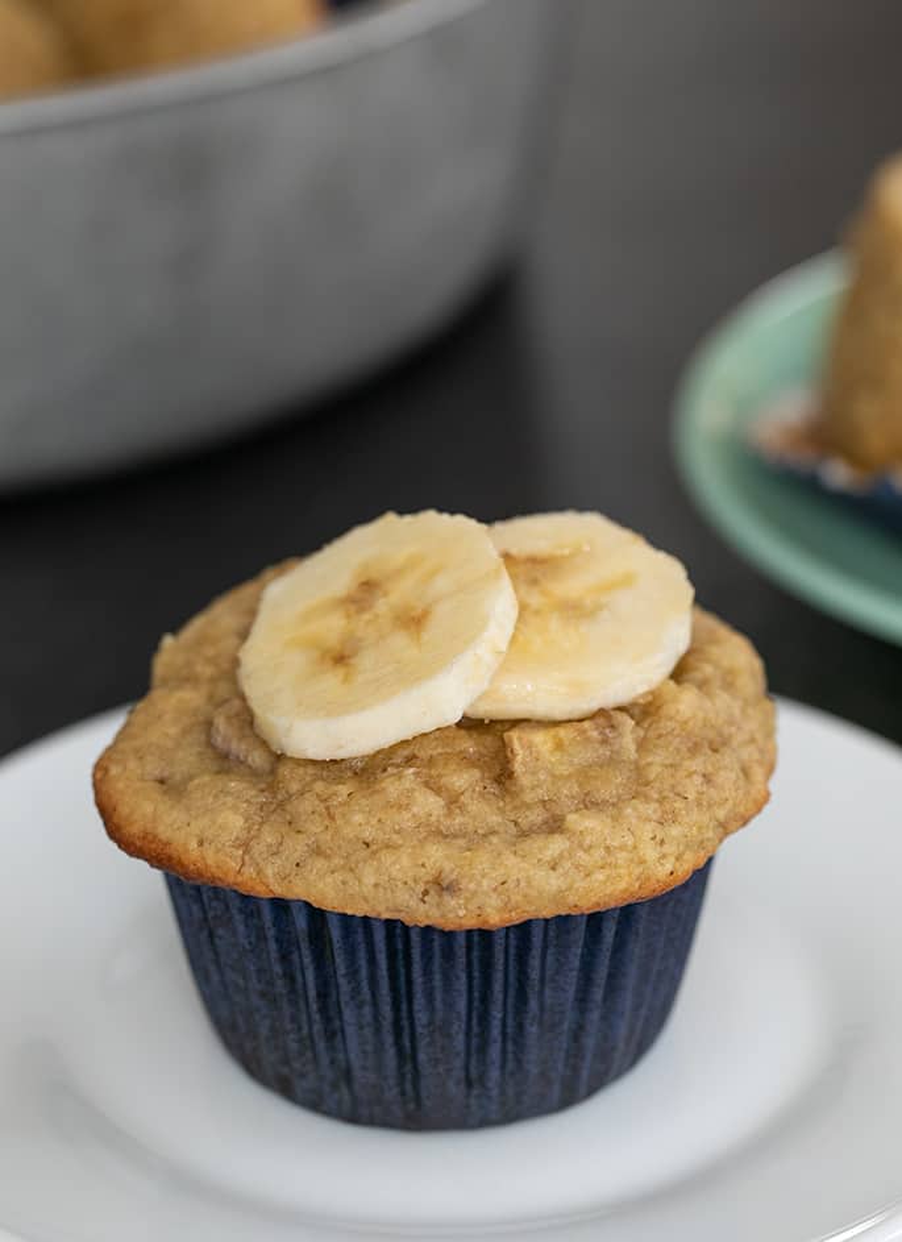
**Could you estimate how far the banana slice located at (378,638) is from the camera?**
30.3 centimetres

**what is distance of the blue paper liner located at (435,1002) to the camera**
30.7 centimetres

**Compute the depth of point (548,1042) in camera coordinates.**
31.2 centimetres

